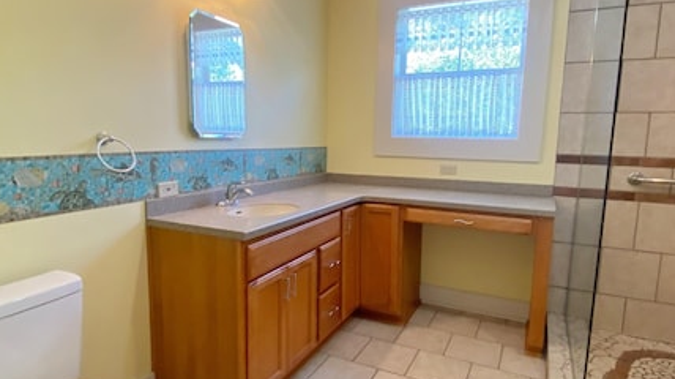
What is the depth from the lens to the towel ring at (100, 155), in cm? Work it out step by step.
Edges: (95, 154), (136, 154)
Physical size parallel to the image plane ≈ 16.3 cm
Size in pixels = 136 - 95 = 41 px
Focal length ≈ 430 px
Distance from the camera = focal length · physical size / size in pixels = 430 · 16.3 / 41 = 171.0 cm
